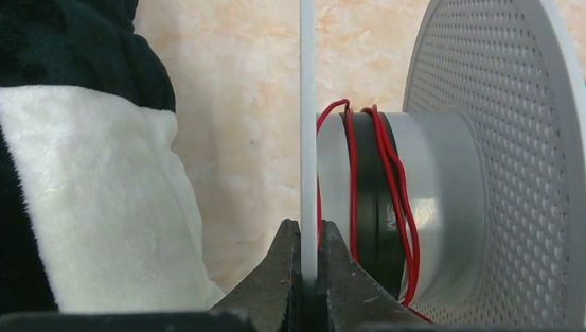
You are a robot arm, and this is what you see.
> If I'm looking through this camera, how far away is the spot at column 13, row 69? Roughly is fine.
21 cm
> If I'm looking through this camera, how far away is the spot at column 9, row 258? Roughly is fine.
19 cm
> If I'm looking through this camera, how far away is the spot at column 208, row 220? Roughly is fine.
40 cm
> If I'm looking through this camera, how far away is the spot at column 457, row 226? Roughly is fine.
16 cm
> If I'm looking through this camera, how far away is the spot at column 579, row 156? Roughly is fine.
10 cm
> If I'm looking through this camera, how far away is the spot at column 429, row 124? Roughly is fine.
17 cm
